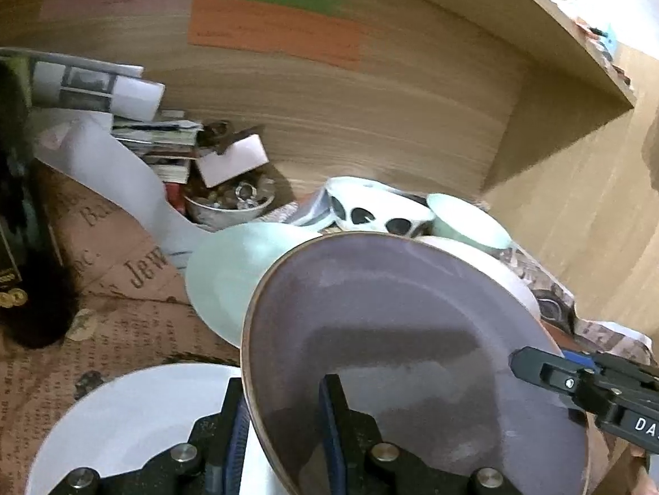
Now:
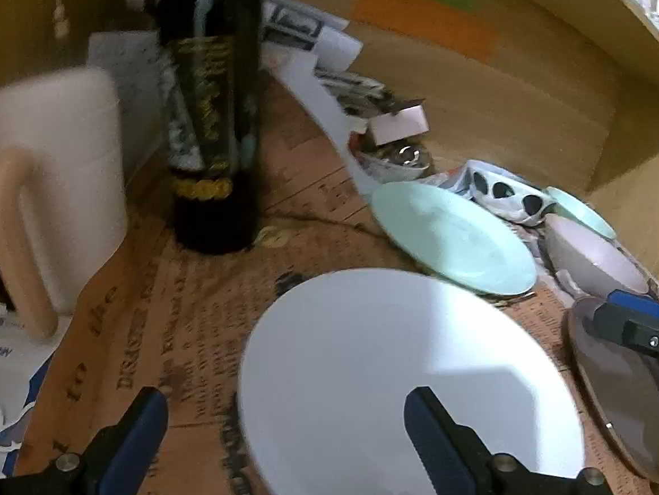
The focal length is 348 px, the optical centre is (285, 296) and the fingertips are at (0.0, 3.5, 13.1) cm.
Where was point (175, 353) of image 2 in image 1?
[2, 462]
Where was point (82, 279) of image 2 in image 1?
out of view
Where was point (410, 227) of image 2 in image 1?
[223, 293]
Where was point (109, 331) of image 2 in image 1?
out of view
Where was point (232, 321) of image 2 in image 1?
[38, 433]
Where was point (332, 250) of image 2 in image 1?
[139, 334]
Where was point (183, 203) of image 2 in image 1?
out of view
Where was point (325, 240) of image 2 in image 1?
[132, 322]
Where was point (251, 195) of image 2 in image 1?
[59, 282]
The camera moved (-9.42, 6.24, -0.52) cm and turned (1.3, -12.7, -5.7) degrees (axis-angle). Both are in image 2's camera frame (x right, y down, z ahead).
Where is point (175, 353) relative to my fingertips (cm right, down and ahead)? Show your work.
Same point in image 1: (2, 462)
Lens distortion: too large to triangulate
Depth by eye ≈ 18.9 cm
Right of the camera ≈ -6.3 cm
Down from the camera ≈ 3.2 cm
From the fingertips = (right, down, depth) - fingertips = (-6.3, 3.2, 18.9) - (0.0, 3.5, 13.1) = (-6.3, -0.3, 5.8) cm
Would the fingertips close on that exact spot? no
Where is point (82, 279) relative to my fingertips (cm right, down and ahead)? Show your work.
Same point in image 1: out of view, so can't triangulate
Depth by eye ≈ 17.3 cm
Right of the camera ≈ -11.6 cm
Down from the camera ≈ -1.0 cm
From the fingertips = (right, down, depth) - fingertips = (-11.6, -1.0, 17.3) - (0.0, 3.5, 13.1) = (-11.6, -4.5, 4.2) cm
Would the fingertips close on that exact spot? no
